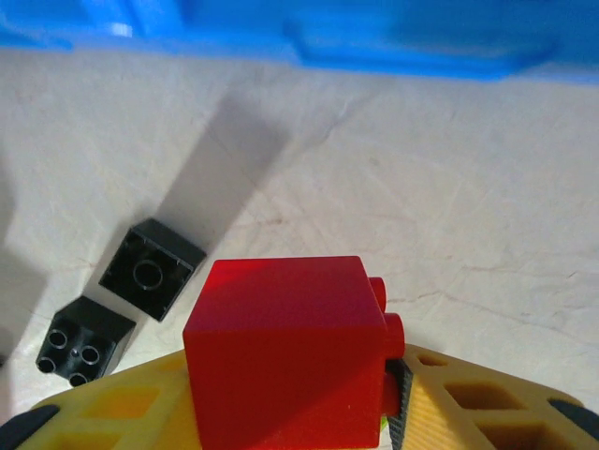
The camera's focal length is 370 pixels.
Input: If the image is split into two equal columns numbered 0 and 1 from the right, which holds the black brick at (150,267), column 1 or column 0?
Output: column 1
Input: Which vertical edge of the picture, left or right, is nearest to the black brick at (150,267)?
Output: left
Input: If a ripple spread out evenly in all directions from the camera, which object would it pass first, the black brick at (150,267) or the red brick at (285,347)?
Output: the red brick
